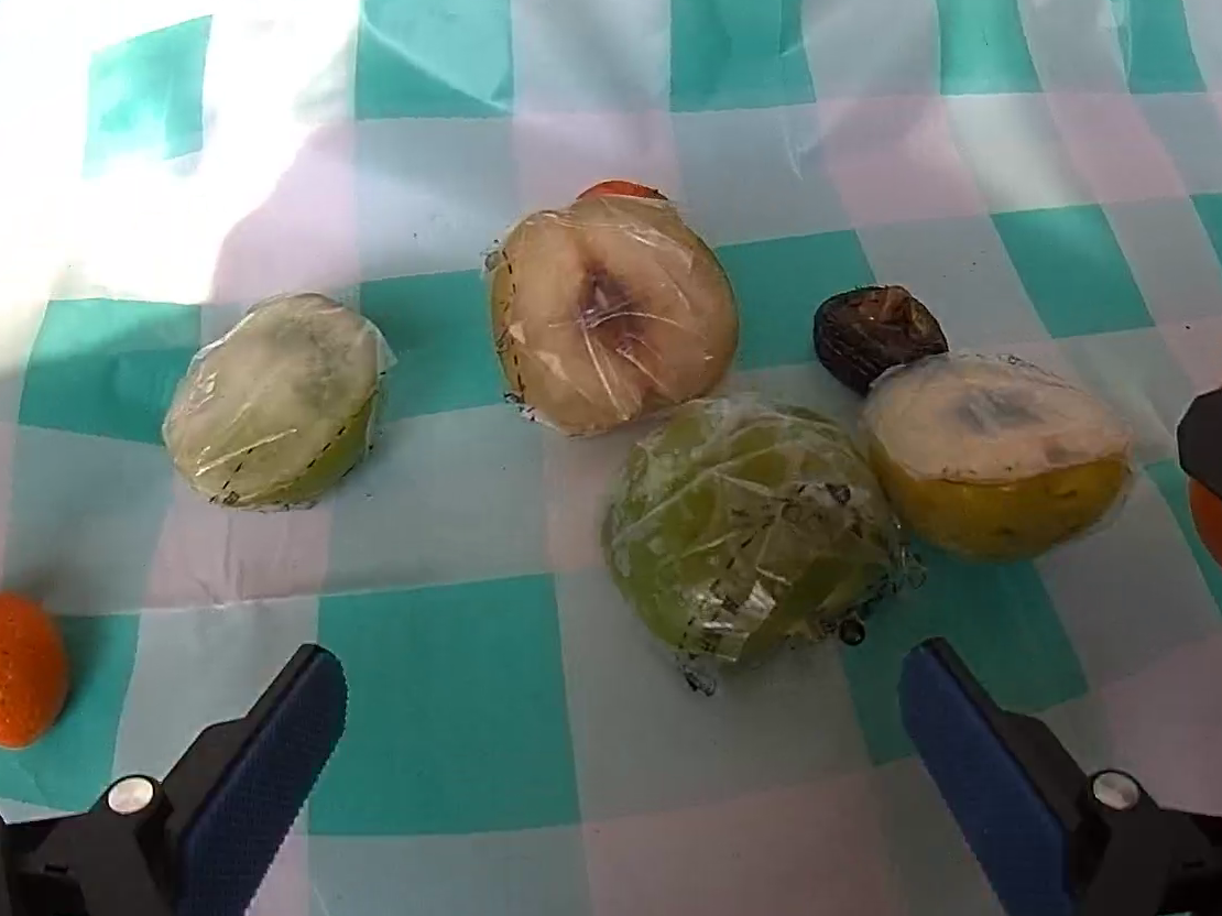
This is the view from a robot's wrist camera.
Query: To get the dark core sliding away from the dark shrivelled fruit at column 877, row 338, which side of it do I hit, left or right, camera view?
Result: Right
Query: If you sort the dark shrivelled fruit at column 877, row 338 and the dark core by negative x ascending, which is at index 0, the dark shrivelled fruit at column 877, row 338 or the dark core?
Result: The dark shrivelled fruit
